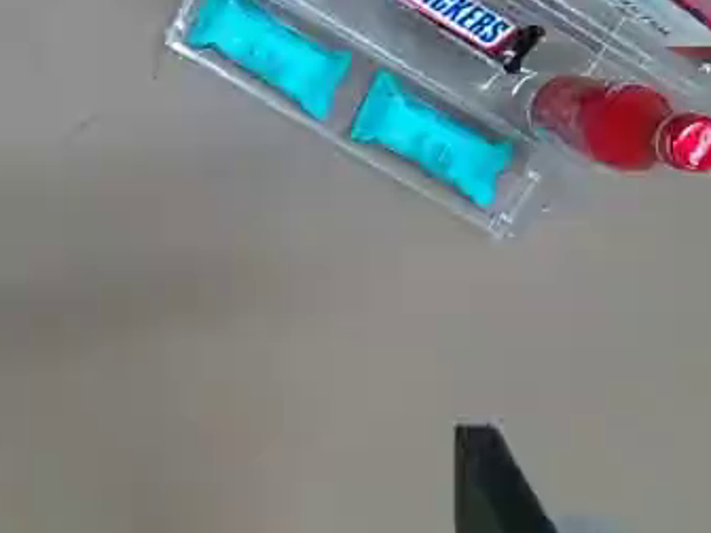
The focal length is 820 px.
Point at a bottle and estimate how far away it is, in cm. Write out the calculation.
Position in the image: (627, 127)
Edges: (622, 170), (634, 84)
Apparent size = sqrt((634 - 622)^2 + (170 - 84)^2) = 87 px
Real size: about 4.9 cm
Depth = focal length * real size / apparent size = 820 * 4.9 / 87 = 46.2 cm
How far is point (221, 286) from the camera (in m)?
0.672
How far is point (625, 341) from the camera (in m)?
0.685
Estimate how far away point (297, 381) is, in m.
0.685
